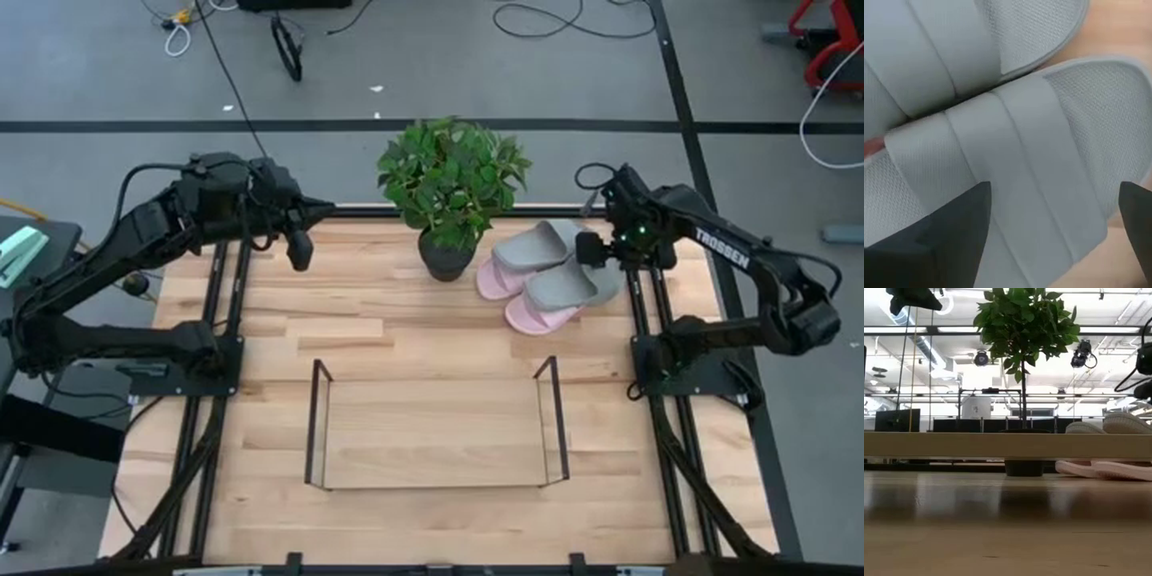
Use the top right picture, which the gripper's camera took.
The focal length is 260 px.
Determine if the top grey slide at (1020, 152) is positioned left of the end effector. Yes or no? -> Yes
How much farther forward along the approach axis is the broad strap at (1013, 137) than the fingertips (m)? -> 0.019 m along the approach axis.
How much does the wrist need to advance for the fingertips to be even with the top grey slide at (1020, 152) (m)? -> The top grey slide at (1020, 152) is 0.019 m ahead.
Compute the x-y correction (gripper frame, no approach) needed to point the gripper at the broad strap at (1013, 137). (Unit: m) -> The move is 0.020 m left and 0.017 m up.
